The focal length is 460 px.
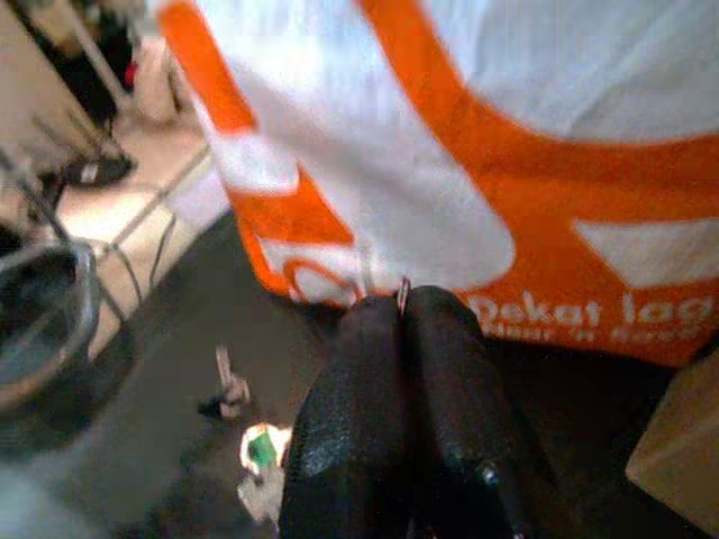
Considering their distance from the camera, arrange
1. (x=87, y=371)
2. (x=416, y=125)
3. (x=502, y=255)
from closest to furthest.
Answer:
(x=416, y=125), (x=502, y=255), (x=87, y=371)

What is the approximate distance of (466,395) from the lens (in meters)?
0.062

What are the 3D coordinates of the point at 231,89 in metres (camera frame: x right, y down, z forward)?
(-0.051, -0.071, 0.183)

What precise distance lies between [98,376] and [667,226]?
29.5cm

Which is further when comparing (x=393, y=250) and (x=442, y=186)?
(x=393, y=250)

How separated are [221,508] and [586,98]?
0.725ft

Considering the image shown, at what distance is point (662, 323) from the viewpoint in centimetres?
18.0

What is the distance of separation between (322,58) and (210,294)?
19.0cm

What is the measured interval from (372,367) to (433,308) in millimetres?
22

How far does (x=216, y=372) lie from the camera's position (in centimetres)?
25.7

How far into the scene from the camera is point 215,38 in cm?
16.9

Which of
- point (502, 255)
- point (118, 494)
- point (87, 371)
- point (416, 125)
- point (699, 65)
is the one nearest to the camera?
point (699, 65)

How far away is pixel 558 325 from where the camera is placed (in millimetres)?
198

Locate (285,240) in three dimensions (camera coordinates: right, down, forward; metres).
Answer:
(-0.038, -0.012, 0.241)

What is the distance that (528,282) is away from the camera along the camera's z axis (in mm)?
183

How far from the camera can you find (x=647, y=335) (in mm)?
188

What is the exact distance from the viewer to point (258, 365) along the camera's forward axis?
25.6 cm

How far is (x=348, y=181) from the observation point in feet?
0.595

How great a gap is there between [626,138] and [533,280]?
0.070 meters

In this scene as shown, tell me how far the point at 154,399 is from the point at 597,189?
0.241m

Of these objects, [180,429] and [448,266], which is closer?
[448,266]

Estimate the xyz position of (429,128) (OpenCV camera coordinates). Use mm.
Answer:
(23, -44, 146)
